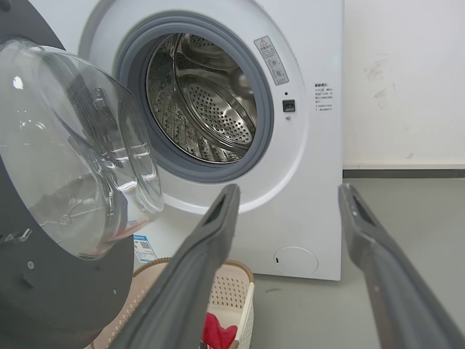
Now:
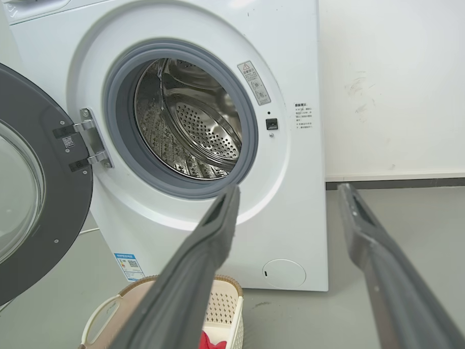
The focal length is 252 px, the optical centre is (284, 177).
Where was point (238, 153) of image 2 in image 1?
[251, 137]
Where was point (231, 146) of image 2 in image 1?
[244, 130]
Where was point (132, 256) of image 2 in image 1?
[144, 237]
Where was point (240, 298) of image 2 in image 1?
[251, 284]
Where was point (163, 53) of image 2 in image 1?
[177, 27]
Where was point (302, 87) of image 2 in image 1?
[323, 66]
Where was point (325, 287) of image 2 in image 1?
[337, 276]
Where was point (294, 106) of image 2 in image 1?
[314, 86]
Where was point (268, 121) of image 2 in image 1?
[284, 102]
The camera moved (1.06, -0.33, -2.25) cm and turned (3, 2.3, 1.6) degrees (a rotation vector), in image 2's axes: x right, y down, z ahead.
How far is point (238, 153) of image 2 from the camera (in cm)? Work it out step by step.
Same point in image 1: (251, 137)
Lens distortion: small
Without the rotation = (251, 137) rotated by (-3, -2.3, -1.6) degrees = (240, 151)
Shift in x = 240 - 238 = 2 px, too small to triangulate
Depth by eye ≈ 93.9 cm
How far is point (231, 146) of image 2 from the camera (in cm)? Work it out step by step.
Same point in image 1: (244, 130)
Lens distortion: small
Without the rotation = (244, 130) rotated by (-3, -2.3, -1.6) degrees = (233, 145)
Shift in x = 233 - 231 = 2 px, too small to triangulate
Depth by eye ≈ 93.3 cm
